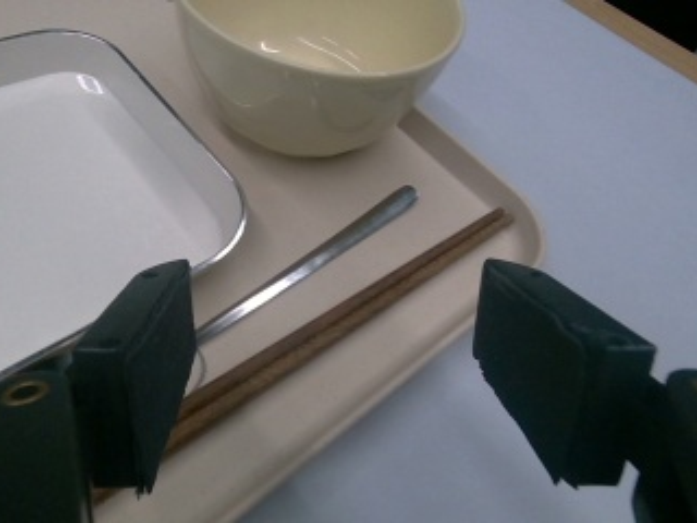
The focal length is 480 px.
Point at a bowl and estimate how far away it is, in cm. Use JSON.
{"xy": [319, 70], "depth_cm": 15.9}
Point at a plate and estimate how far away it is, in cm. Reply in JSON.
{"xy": [29, 181], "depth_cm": 19.5}
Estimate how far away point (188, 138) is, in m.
0.215
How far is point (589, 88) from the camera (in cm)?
30.7
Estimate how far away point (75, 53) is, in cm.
24.4
